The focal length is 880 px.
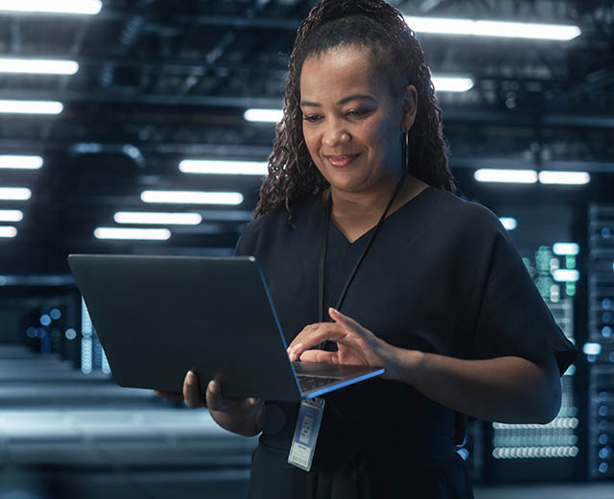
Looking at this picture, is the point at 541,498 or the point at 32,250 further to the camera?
the point at 32,250

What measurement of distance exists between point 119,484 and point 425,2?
6.15 metres

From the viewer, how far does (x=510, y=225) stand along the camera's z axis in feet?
26.1

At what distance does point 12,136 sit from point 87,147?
4.35 feet

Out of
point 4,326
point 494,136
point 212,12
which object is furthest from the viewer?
point 4,326

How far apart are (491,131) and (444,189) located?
14581 millimetres

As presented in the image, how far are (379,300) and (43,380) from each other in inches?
960

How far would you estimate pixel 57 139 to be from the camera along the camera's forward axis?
1502 cm

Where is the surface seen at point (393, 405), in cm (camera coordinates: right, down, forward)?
(13, 24, 135)

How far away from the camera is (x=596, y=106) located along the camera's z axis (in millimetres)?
15617

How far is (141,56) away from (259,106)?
2106mm

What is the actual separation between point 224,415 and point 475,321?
433 mm

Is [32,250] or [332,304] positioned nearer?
[332,304]

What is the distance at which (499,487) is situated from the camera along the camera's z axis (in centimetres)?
801

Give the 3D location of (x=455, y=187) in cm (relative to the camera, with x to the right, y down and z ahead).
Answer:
(28, -11, 164)

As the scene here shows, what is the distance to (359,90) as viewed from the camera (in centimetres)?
139

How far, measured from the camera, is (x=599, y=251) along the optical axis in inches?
320

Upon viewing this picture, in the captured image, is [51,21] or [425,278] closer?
[425,278]

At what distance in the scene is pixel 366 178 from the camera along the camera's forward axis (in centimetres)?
143

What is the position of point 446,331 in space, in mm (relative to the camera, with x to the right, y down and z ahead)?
(221, 130, 1397)

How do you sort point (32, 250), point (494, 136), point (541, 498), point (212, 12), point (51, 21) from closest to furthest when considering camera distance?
point (541, 498)
point (212, 12)
point (51, 21)
point (494, 136)
point (32, 250)

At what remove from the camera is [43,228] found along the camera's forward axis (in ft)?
77.0

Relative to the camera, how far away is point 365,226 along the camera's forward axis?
1500mm
